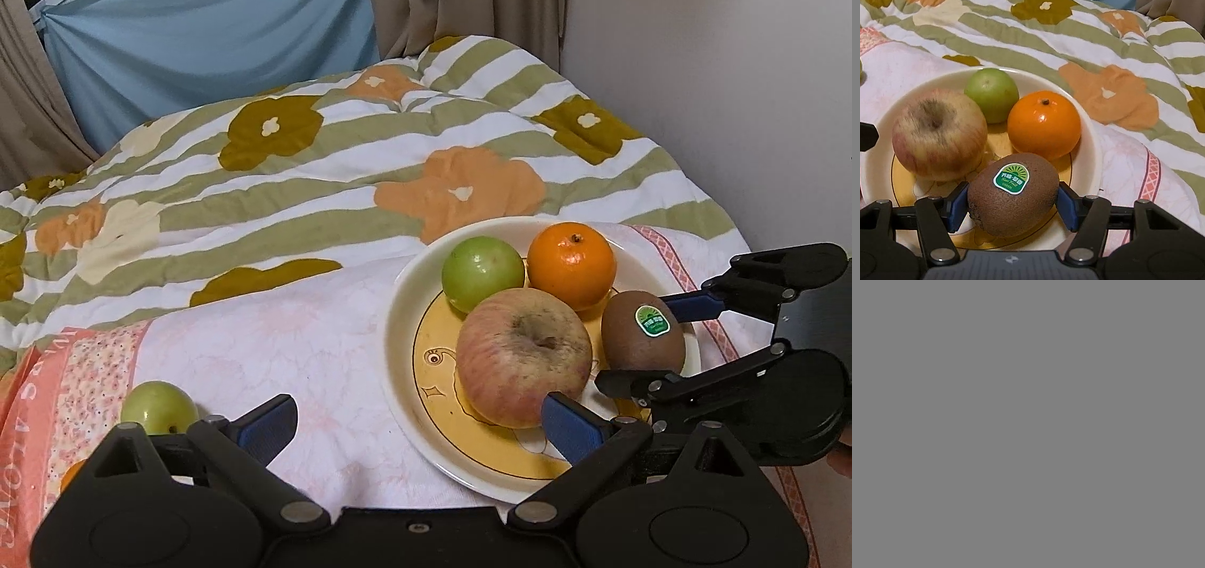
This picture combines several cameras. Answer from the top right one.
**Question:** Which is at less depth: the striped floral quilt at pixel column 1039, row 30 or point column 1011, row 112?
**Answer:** Depth-wise, of the striped floral quilt at pixel column 1039, row 30 and point column 1011, row 112, the nearer is point column 1011, row 112.

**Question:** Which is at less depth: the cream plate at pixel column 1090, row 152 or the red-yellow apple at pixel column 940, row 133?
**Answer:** Depth-wise, of the cream plate at pixel column 1090, row 152 and the red-yellow apple at pixel column 940, row 133, the nearer is the red-yellow apple.

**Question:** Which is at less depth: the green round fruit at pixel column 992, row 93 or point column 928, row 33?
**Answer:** Depth-wise, of the green round fruit at pixel column 992, row 93 and point column 928, row 33, the nearer is the green round fruit at pixel column 992, row 93.

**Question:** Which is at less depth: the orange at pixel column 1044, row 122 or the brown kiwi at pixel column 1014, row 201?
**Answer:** Depth-wise, of the orange at pixel column 1044, row 122 and the brown kiwi at pixel column 1014, row 201, the nearer is the brown kiwi.

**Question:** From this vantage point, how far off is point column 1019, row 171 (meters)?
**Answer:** In this image, the depth of point column 1019, row 171 is roughly 0.126 meters.

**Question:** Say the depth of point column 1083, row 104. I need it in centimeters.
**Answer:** Point column 1083, row 104 lies at roughly 54.2 centimeters from the camera.

